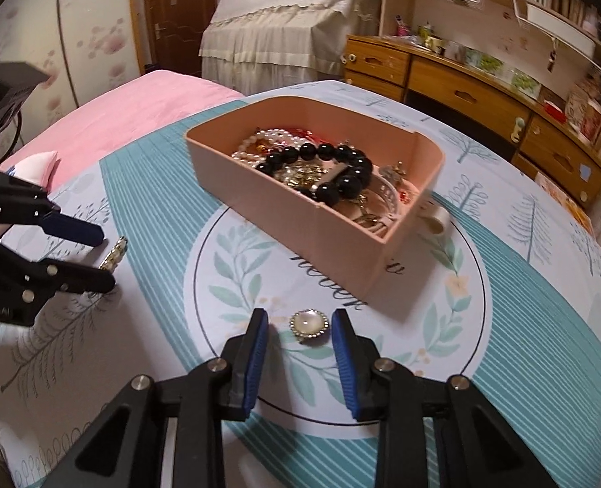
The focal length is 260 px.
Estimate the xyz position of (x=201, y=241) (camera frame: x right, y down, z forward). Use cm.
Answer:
(-6.7, -0.2, 16.6)

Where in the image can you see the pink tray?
[299,216]

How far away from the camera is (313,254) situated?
5.74 inches

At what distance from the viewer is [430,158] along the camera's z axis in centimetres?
17.6

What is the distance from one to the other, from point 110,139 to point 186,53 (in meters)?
2.743

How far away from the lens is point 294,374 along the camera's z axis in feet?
0.370

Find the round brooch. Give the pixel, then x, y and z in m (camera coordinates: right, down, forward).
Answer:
[309,324], at (0.005, 0.041, 0.126)

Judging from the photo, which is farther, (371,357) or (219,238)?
(219,238)

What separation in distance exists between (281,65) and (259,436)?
1.514 metres

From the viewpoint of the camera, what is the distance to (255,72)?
4.304 feet

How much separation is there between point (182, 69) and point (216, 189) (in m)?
3.361

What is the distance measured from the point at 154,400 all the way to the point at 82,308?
12.6cm

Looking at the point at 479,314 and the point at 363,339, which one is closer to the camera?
the point at 363,339

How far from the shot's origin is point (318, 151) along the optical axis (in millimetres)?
202

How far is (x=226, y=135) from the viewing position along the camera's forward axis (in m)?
0.212

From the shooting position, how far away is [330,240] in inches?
4.94

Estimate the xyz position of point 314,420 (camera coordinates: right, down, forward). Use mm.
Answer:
(6, 81, 98)

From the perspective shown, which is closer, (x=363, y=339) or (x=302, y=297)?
(x=363, y=339)

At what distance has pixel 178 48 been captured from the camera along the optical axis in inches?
85.37
